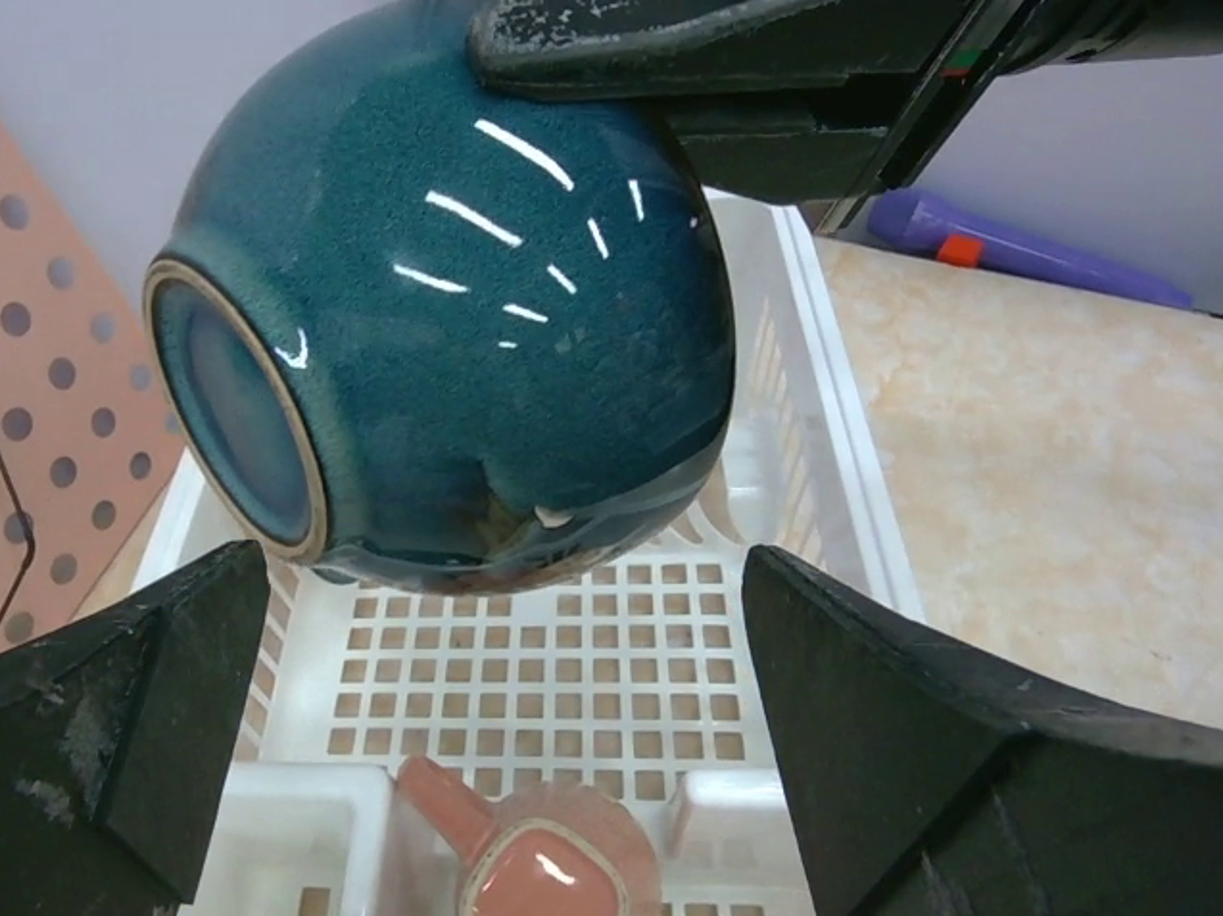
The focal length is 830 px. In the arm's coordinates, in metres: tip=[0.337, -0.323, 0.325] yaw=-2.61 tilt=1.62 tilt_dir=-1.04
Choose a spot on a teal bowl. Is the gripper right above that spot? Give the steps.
Teal bowl: at (440, 302)
Where the gripper would land: (497, 568)
Error right in the picture ≈ 0.000 m
Error up in the picture ≈ 0.015 m
Picture right, in the arm's axes = (cos(yaw), sin(yaw)) = (cos(-2.61), sin(-2.61)) = (-0.862, -0.507)
Picture up, in the arm's axes = (-sin(yaw), cos(yaw)) = (0.507, -0.862)
Move = error right × picture right + error up × picture up = 0.000 × (-0.862, -0.507) + 0.015 × (0.507, -0.862) = (0.008, -0.013) m
Goal = tip + move = (0.337, -0.323) + (0.008, -0.013) = (0.345, -0.336) m
Distance to move = √(0.008² + (-0.013)²) = 0.015 m
Lined up (within 0.02 m)? 0.015 < 0.02, so yes
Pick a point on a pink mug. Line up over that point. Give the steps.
Pink mug: at (553, 849)
Where the gripper would land: (497, 568)
Error right in the picture ≈ -0.008 m (as if seen from straight overhead; perspective puts the point's pixel right of the landing spot)
Error up in the picture ≈ 0.002 m
Picture right, in the arm's axes = (cos(yaw), sin(yaw)) = (cos(-2.61), sin(-2.61)) = (-0.862, -0.507)
Picture up, in the arm's axes = (-sin(yaw), cos(yaw)) = (0.507, -0.862)
Move = error right × picture right + error up × picture up = -0.008 × (-0.862, -0.507) + 0.002 × (0.507, -0.862) = (0.008, 0.002) m
Goal = tip + move = (0.337, -0.323) + (0.008, 0.002) = (0.345, -0.321) m
Distance to move = √(0.008² + 0.002²) = 0.008 m
Lined up to begin with (within 0.02 m)? 0.008 < 0.02, so yes
